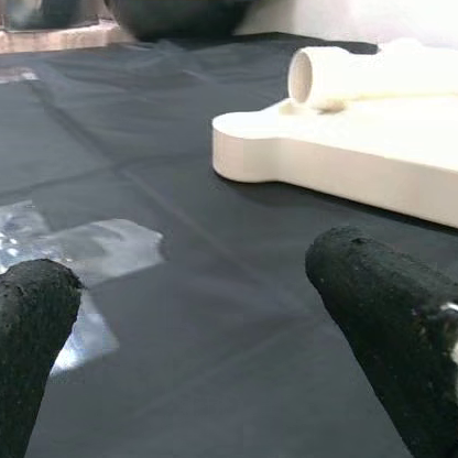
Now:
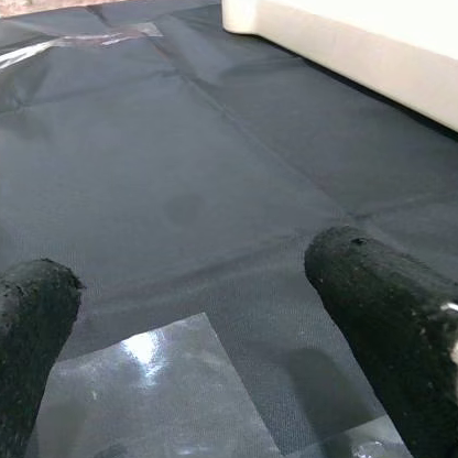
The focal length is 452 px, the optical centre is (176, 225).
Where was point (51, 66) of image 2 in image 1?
out of view
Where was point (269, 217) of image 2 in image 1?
[74, 168]
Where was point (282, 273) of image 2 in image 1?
[71, 186]
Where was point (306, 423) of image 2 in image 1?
[61, 225]
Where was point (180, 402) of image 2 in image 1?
[9, 224]
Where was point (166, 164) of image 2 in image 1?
[23, 148]
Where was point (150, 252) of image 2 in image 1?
[6, 182]
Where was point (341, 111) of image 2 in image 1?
[136, 122]
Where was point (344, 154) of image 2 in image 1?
[127, 142]
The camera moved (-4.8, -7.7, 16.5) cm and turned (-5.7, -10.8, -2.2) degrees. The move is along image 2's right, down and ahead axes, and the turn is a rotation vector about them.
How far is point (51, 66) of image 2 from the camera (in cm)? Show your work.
Match in image 1: out of view, so can't triangulate
Depth by eye ≈ 36.7 cm
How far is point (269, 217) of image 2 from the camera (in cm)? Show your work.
Match in image 1: (74, 168)
Lens distortion: small
Without the rotation = (74, 168) rotated by (5.7, 10.8, 2.2) degrees = (163, 121)
Parallax in x = 163 - 269 = -106 px
Pixels from centre = 163 - 176 = -13 px
Depth = (focal length * move right - pixels from centre * move ahead) / parallax = (452 * (-4.8) - (-13) * 16.5) / (-106) = (-2169.6 - (-214.5)) / (-106) = -1955.1 / (-106) = 18.4 cm
